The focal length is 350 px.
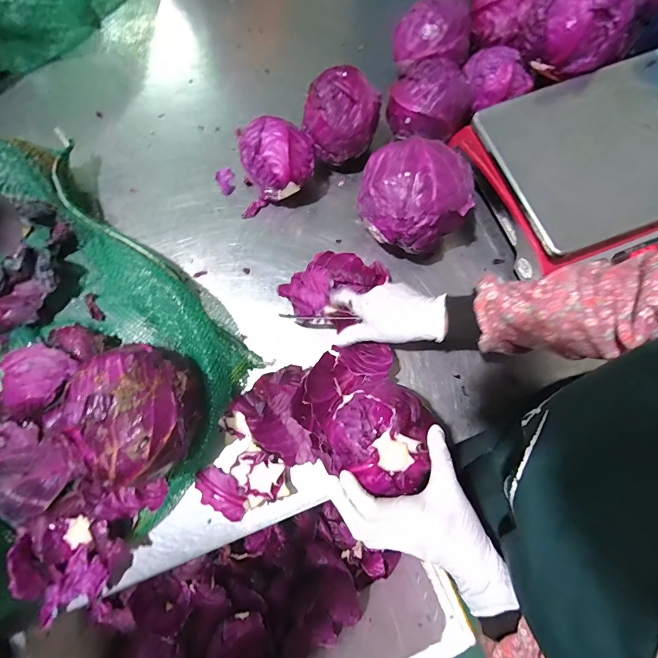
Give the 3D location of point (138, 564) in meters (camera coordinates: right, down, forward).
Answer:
(-0.235, 0.290, 0.430)

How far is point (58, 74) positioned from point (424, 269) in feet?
2.351

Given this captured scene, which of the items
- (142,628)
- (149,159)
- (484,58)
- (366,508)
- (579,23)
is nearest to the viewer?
(366,508)

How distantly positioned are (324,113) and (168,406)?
0.422 meters

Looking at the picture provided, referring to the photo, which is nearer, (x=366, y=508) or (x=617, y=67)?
(x=366, y=508)

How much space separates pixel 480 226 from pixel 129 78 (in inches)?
25.54

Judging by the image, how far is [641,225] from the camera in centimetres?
41.1

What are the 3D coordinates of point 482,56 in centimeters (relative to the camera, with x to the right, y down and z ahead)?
(21.9, -38.9, 49.8)

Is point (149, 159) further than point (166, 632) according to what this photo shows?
No

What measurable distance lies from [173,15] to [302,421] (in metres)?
0.751

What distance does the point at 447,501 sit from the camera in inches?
13.03

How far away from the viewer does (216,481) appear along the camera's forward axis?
0.446 m

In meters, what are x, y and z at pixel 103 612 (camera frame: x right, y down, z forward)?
(-0.408, 0.513, 0.630)

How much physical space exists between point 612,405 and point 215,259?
0.491 metres

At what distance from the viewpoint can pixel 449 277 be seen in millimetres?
516

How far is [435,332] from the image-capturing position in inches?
15.33

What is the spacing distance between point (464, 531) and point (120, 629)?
0.715 metres

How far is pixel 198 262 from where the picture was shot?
52.5 cm

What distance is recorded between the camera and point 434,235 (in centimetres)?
43.5

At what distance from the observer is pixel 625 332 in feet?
1.031

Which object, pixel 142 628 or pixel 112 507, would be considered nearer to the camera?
pixel 112 507

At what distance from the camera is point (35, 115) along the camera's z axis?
1.903 feet

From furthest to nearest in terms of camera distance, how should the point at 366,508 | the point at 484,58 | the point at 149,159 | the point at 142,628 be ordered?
1. the point at 142,628
2. the point at 149,159
3. the point at 484,58
4. the point at 366,508
